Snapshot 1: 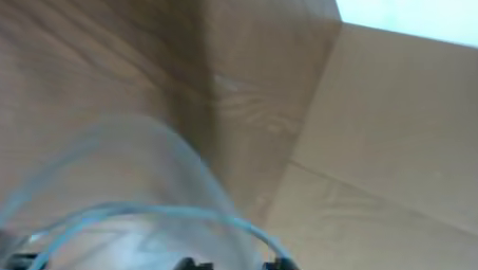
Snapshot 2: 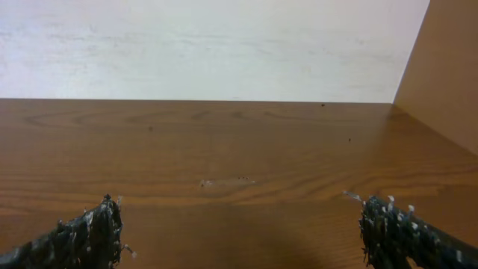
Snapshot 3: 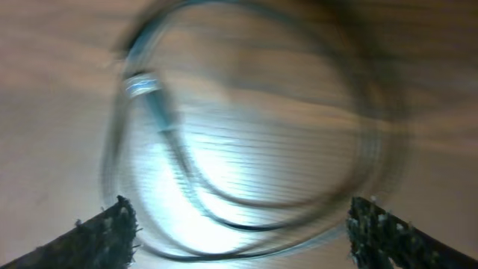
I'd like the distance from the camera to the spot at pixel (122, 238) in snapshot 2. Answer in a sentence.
It's 0.271 m away.

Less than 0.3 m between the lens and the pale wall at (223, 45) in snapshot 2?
nope

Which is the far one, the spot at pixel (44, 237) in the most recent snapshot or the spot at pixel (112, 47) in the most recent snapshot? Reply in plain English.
Looks like the spot at pixel (44, 237) in the most recent snapshot.

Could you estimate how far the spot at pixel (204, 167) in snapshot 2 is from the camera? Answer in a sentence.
Its depth is about 0.387 m.

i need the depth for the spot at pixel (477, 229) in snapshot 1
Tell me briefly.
0.797 m.

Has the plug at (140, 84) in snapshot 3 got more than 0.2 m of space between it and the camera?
nope

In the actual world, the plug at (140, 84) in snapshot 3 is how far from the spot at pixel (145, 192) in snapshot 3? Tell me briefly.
Best guess: 0.084 m.

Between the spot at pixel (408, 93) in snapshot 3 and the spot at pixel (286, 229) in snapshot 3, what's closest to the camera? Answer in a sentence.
The nearer one is the spot at pixel (408, 93) in snapshot 3.

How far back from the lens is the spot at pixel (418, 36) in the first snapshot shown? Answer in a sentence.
It's about 0.891 m away.

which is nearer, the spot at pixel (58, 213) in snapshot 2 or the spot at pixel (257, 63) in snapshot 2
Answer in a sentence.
The spot at pixel (58, 213) in snapshot 2 is the nearer one.

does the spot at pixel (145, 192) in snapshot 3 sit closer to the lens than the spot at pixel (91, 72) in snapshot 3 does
nope

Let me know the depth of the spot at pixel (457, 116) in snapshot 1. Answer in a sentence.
It's roughly 0.835 m from the lens.

